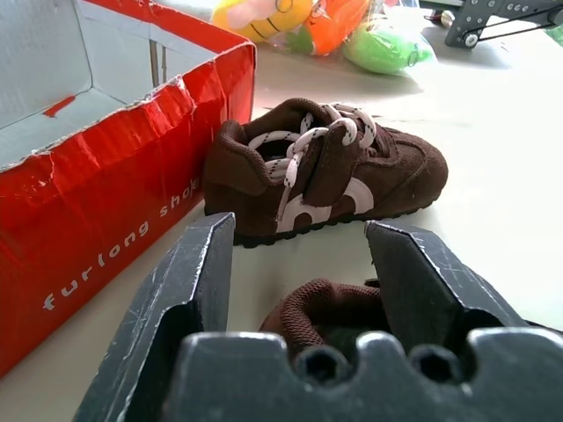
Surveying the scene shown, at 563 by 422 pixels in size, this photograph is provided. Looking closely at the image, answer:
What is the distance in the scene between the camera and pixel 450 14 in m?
0.47

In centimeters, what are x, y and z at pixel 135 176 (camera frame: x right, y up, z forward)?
(-6.2, 1.5, 15.1)

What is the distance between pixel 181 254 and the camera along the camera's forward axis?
73 millimetres

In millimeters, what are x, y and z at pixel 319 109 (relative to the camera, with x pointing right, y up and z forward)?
(22, 52, 179)

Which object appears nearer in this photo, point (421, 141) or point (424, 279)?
point (424, 279)

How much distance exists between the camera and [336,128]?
0.17 meters

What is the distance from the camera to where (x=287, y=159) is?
0.553 ft

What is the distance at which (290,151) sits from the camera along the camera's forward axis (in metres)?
0.17

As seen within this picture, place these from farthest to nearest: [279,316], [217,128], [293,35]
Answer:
1. [293,35]
2. [217,128]
3. [279,316]

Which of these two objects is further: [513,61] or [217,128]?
[513,61]

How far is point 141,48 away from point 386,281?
237mm

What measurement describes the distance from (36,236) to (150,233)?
0.217 feet

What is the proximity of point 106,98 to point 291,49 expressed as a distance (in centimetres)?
20.6

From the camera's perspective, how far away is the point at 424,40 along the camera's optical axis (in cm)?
36.3

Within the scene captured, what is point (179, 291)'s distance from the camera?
64mm

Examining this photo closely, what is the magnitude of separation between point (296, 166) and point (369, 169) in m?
0.05

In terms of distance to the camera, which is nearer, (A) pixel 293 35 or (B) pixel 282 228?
(B) pixel 282 228

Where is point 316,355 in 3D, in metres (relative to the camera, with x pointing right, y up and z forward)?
(0.007, -0.026, 0.061)

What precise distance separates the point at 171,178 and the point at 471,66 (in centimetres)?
41.9

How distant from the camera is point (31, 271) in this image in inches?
4.91

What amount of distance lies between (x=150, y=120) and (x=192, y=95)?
26 mm

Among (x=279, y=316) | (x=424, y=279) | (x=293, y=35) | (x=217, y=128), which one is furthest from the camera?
(x=293, y=35)

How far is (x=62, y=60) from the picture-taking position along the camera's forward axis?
0.884ft
